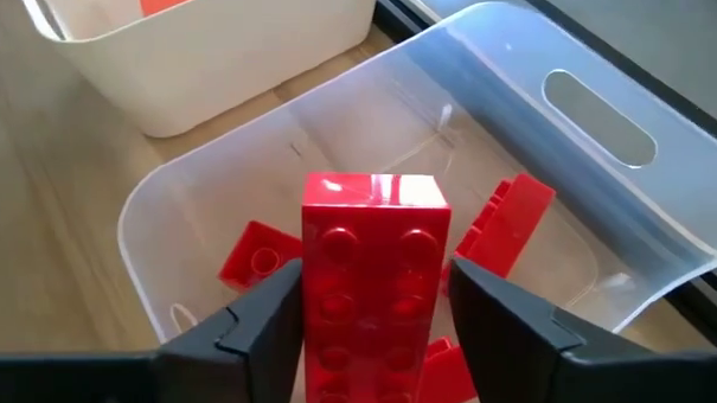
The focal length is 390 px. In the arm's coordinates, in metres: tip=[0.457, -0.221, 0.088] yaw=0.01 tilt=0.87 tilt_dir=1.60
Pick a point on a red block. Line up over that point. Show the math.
Red block: at (372, 289)
Going straight down, the gripper lands at: (382, 274)
Error right in the image ≈ -0.003 m
Error up in the image ≈ -0.010 m
Image right, in the arm's axes = (cos(yaw), sin(yaw)) = (cos(0.01), sin(0.01)) = (1.000, 0.010)
Image up, in the arm's axes = (-sin(yaw), cos(yaw)) = (-0.010, 1.000)
Move = error right * image right + error up * image up = -0.003 * (1.000, 0.010) + (-0.010) * (-0.010, 1.000) = (-0.003, -0.010) m
Goal = tip + move = (0.457, -0.221) + (-0.003, -0.010) = (0.454, -0.231) m
Length of the move = sqrt((-0.003)^2 + (-0.010)^2) = 0.010 m
Lined up to begin with (within 0.02 m)? 0.010 < 0.02, so yes
